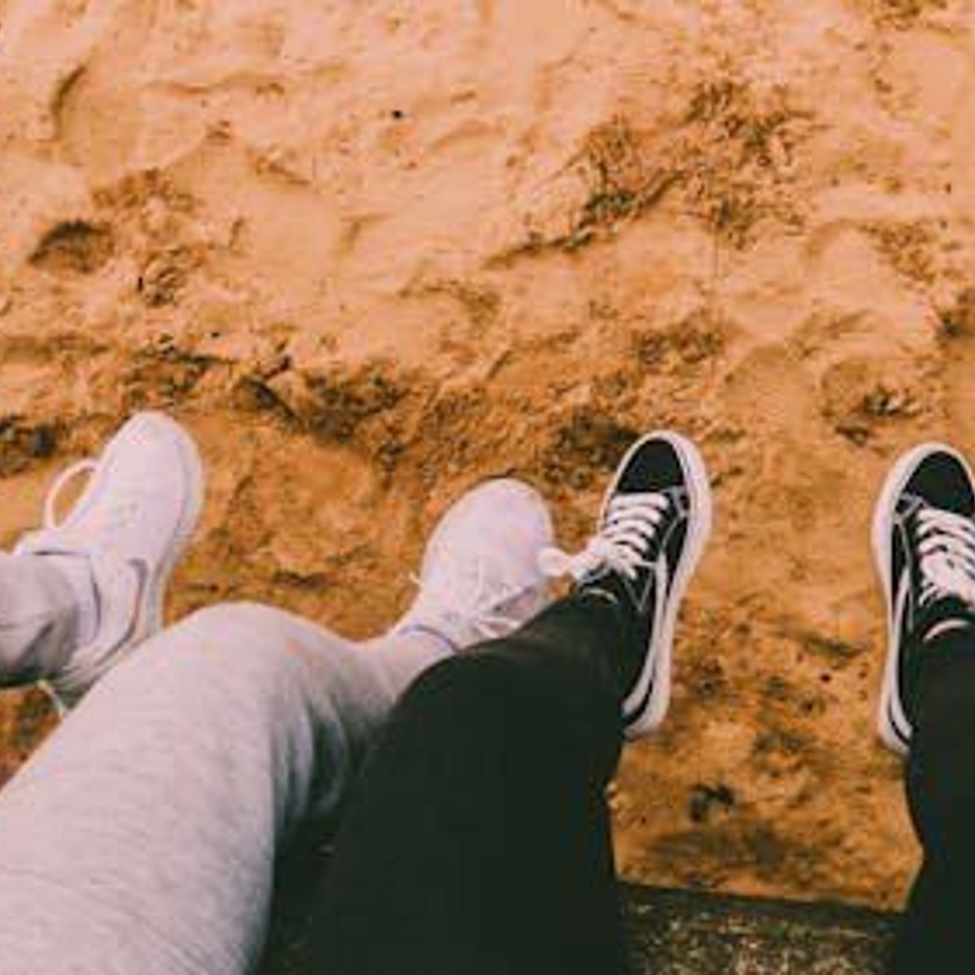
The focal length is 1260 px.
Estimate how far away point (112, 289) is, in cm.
107.3
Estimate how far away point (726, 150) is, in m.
1.052
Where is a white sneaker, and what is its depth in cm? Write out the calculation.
Position in the image: (123, 539)
Edge pixels: (71, 706), (161, 414)
Apparent size = sqrt((161 - 71)^2 + (706 - 414)^2) = 306 px
Physical size: about 23.3 cm
Depth = focal length * physical size / apparent size = 1260 * 23.3 / 306 = 95.9 cm
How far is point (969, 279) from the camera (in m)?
1.027
